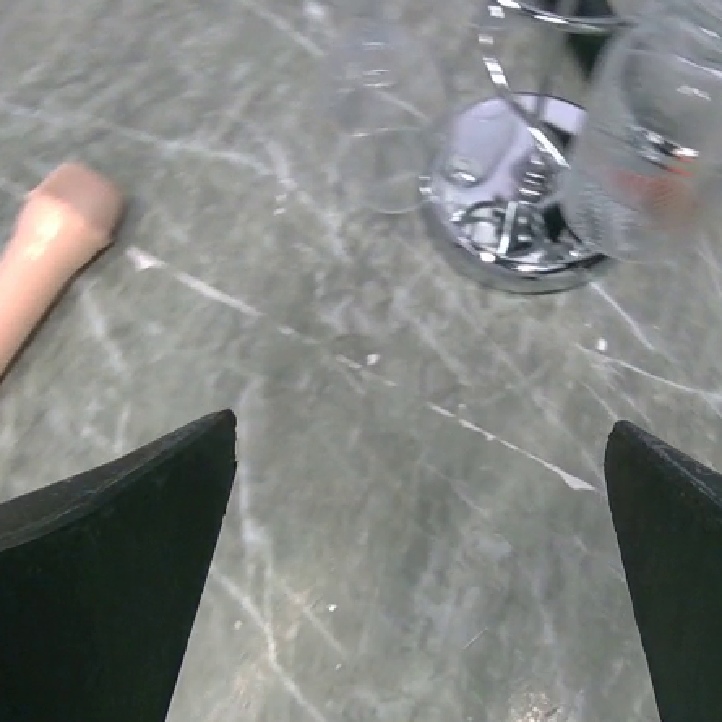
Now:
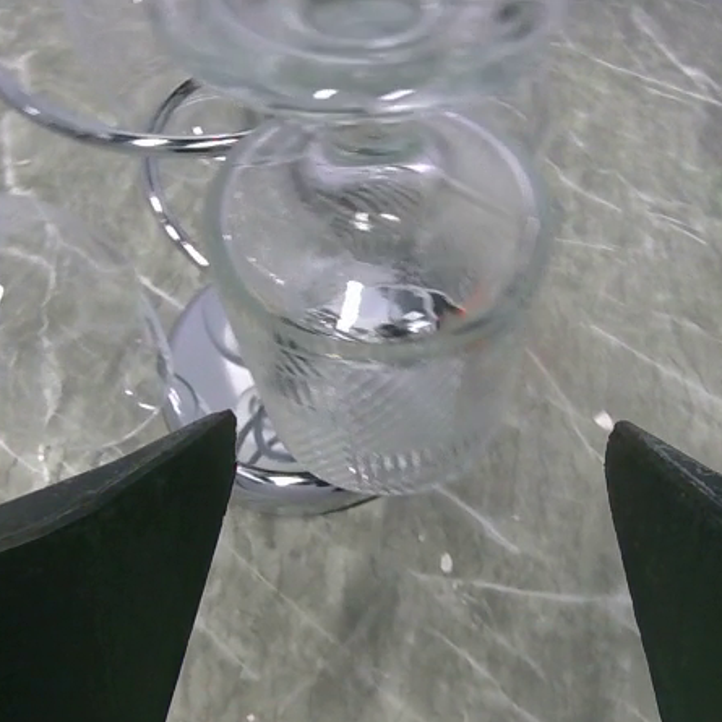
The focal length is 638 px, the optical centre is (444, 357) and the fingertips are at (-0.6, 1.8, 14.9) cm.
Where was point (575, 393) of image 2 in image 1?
[719, 251]
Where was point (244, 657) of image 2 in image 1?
[460, 370]
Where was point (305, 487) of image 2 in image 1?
[517, 271]
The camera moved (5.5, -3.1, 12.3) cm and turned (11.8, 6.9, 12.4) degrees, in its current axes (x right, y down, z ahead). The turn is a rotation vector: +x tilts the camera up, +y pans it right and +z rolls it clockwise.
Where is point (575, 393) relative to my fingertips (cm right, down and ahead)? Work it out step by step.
Match in image 1: (719, 251)
Lens distortion: small
Corrected for the turn = (719, 251) rotated by (-11.8, -6.9, -12.4) degrees = (614, 339)
Parallax in y = 339 - 393 = -54 px
Pixels from centre = 339 - 357 = -18 px
Depth = (focal length * move down - pixels from centre * move ahead) / parallax = (638 * (-3.1) - (-18) * 12.3) / (-54) = (-1977.8 - (-221.4)) / (-54) = -1756.4 / (-54) = 32.5 cm
Right of the camera = (x - centre x) * depth / focal length = (575 - 444) * 32.5 / 638 = 6.7 cm
Down from the camera = (y - centre y) * depth / focal length = (393 - 357) * 32.5 / 638 = 1.8 cm
From the fingertips = (right, down, depth) - fingertips = (6.7, 1.8, 32.5) - (-0.6, 1.8, 14.9) = (7.3, 0.0, 17.6) cm
Would the fingertips close on that exact spot? no
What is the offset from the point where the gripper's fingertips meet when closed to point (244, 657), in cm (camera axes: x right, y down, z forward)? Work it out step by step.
Match in image 1: (460, 370)
Lens distortion: small
Corrected for the turn = (460, 370) rotated by (-11.8, -6.9, -12.4) degrees = (400, 508)
Parallax in x = 400 - 244 = 156 px
Pixels from centre = 400 - 444 = -44 px
Depth = (focal length * move right - pixels from centre * move ahead) / parallax = (638 * 5.5 - (-44) * 12.3) / 156 = (3509 - (-541.2)) / 156 = 4050.2 / 156 = 26.0 cm
Right of the camera ~ -8.2 cm
Down from the camera ~ 12.4 cm
From the fingertips = (right, down, depth) - fingertips = (-8.2, 12.4, 26.0) - (-0.6, 1.8, 14.9) = (-7.6, 10.6, 11.1) cm
Would the fingertips close on that exact spot? no
